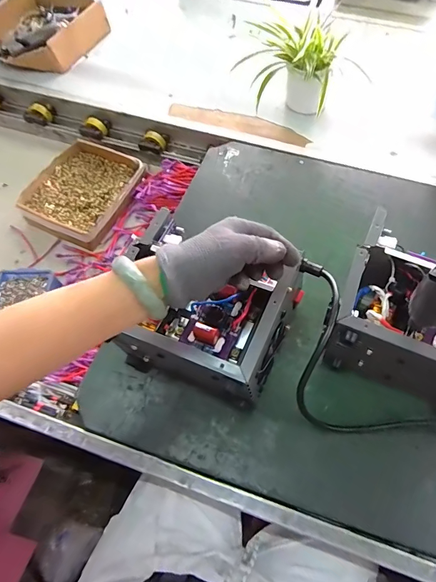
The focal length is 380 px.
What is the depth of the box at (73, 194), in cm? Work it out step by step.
Edges: (104, 146), (52, 235)
Physical size ≈ 22.1 cm
Size in the image = sqrt((104 - 52)^2 + (235 - 146)^2) = 103 px
Depth = focal length * physical size / size in the image = 380 * 22.1 / 103 = 81.5 cm
